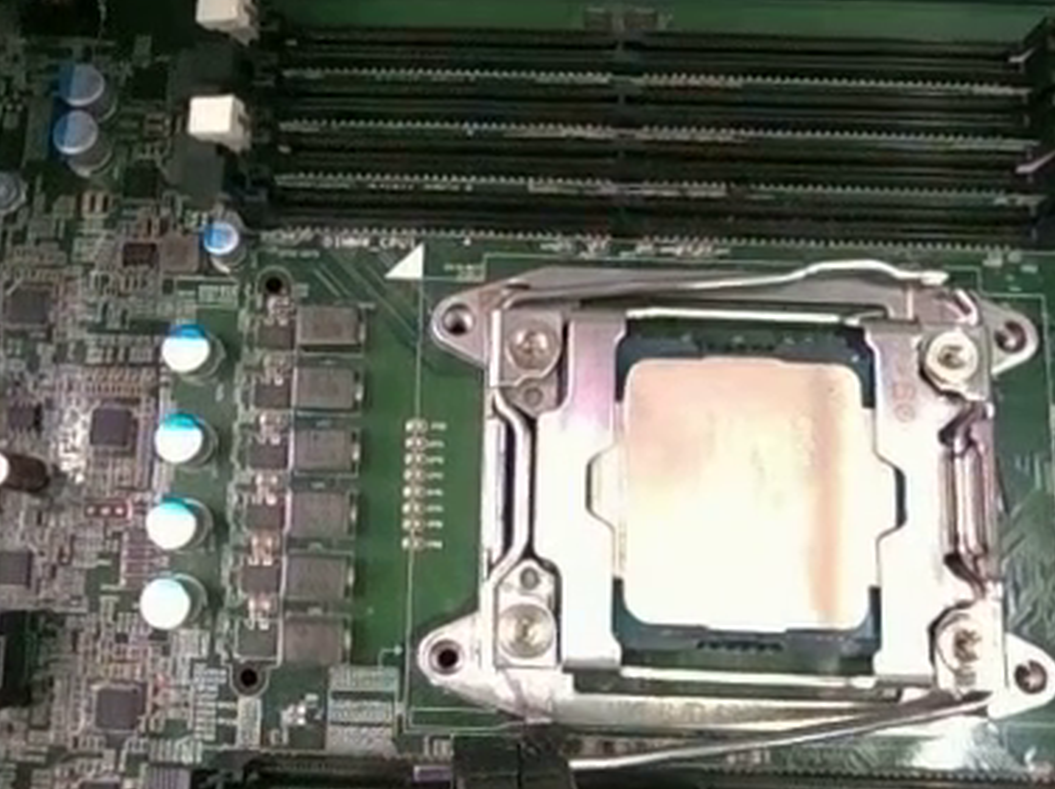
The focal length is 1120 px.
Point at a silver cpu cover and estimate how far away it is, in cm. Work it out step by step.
Pixel: (726, 496)
Edge pixels: (485, 502), (994, 491)
Apparent span = sqrt((994 - 485)^2 + (502 - 491)^2) = 509 px
Physical span: about 8.2 cm
Distance from the camera = focal length * physical span / apparent span = 1120 * 8.2 / 509 = 18.0 cm
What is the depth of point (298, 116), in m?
0.20
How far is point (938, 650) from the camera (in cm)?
17.3
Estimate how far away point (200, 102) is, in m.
0.18
